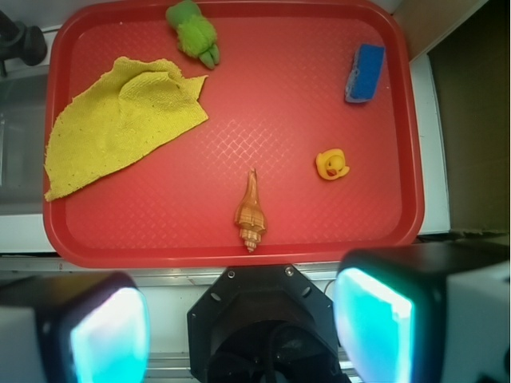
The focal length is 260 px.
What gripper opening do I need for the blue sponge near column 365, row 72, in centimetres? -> 3.3 cm
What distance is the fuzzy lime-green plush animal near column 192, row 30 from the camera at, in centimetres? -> 28.9 cm
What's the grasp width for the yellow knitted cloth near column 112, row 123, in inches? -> 4.0 in
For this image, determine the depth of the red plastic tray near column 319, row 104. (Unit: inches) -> 12.3 in
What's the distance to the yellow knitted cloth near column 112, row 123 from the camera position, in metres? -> 0.302 m
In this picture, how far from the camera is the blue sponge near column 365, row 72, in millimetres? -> 291 mm
